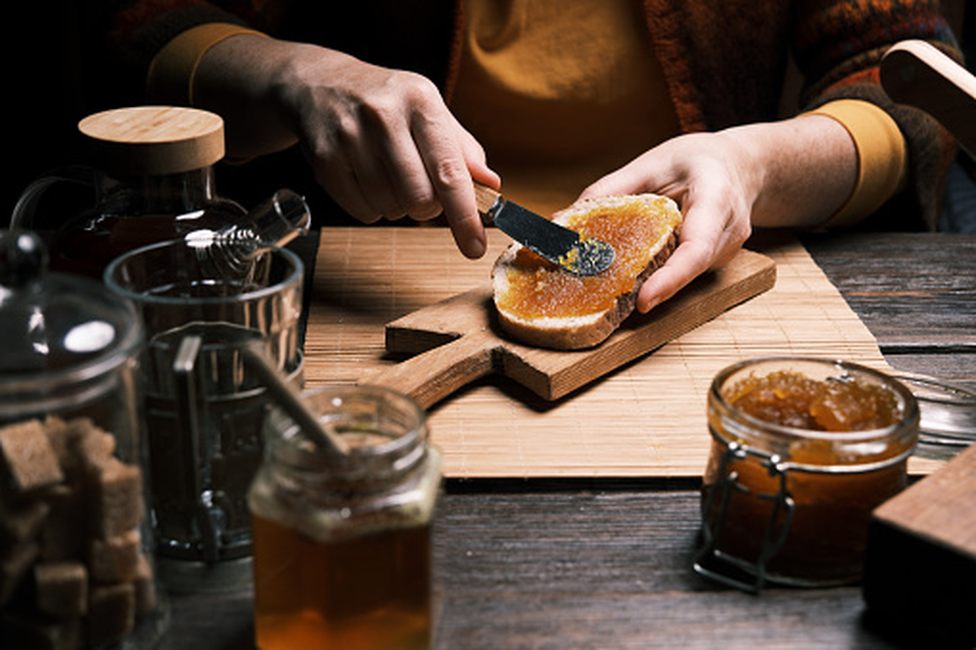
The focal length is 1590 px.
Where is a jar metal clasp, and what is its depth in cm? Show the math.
Location: (720, 514)
Edges: (729, 585), (756, 451)
Span in pixels = √((756 - 729)² + (585 - 451)²) = 137 px
Real span ≈ 6.5 cm
Depth = focal length · real span / span in pixels = 1590 · 6.5 / 137 = 75.4 cm
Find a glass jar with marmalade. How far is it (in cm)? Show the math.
Location: (800, 468)
Edges: (735, 585), (856, 365)
Span in pixels = √((856 - 735)² + (585 - 365)²) = 251 px
Real span ≈ 11.7 cm
Depth = focal length · real span / span in pixels = 1590 · 11.7 / 251 = 74.1 cm
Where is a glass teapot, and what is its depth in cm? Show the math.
Location: (150, 190)
Edges: (20, 198), (300, 198)
Span in pixels = 300 - 20 = 280 px
Real span ≈ 14.8 cm
Depth = focal length · real span / span in pixels = 1590 · 14.8 / 280 = 84.0 cm
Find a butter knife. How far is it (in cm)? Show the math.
Location: (545, 234)
Edges: (474, 192), (608, 267)
Span in pixels = √((608 - 474)² + (267 - 192)²) = 154 px
Real span ≈ 9.9 cm
Depth = focal length · real span / span in pixels = 1590 · 9.9 / 154 = 102.2 cm
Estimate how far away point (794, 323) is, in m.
1.029
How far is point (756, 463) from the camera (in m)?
0.736
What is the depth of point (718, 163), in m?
1.097
